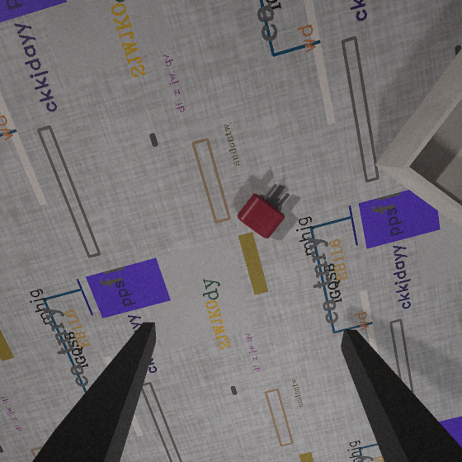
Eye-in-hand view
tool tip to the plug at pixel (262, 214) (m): 0.124
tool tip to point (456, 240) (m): 0.230
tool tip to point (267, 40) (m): 0.208
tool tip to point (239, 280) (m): 0.138
